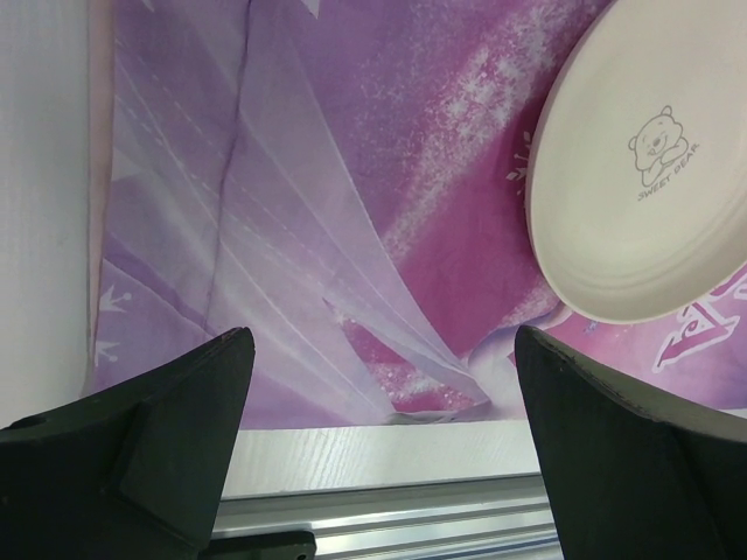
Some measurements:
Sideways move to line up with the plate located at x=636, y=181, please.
right: 14.4 centimetres

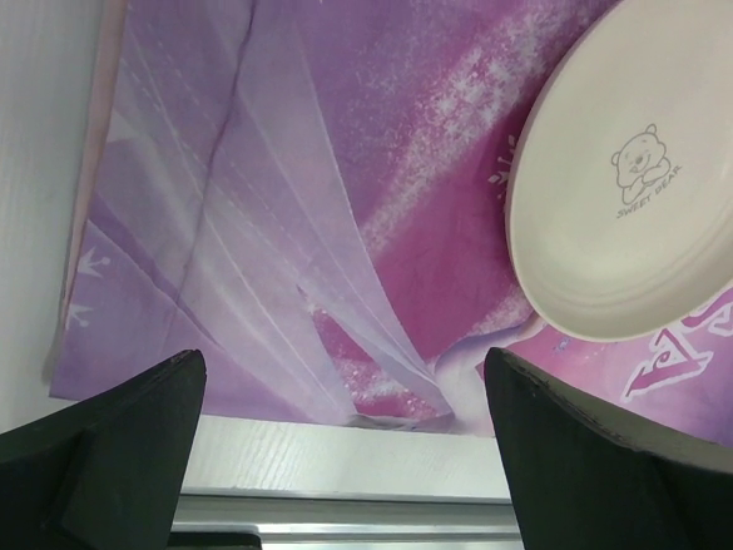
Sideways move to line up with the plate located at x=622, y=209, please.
right: 16.1 centimetres

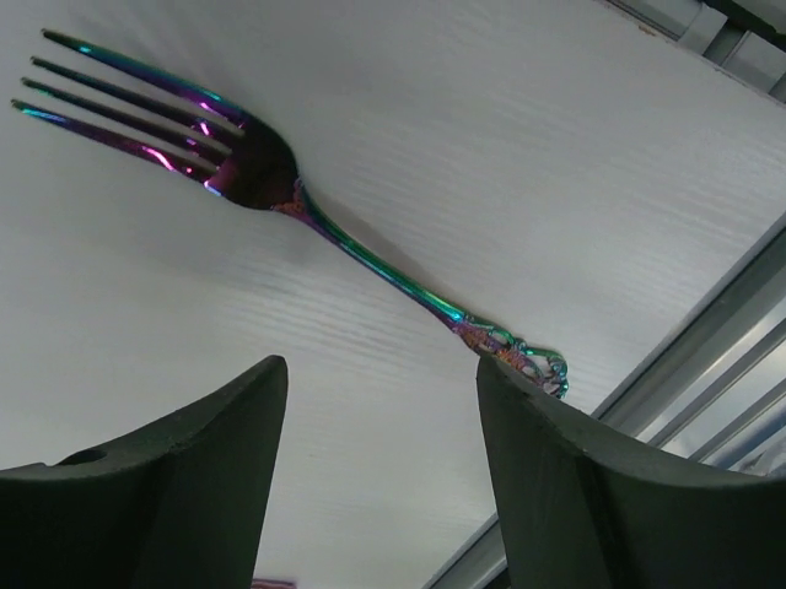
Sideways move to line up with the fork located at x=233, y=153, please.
left: 4.2 centimetres

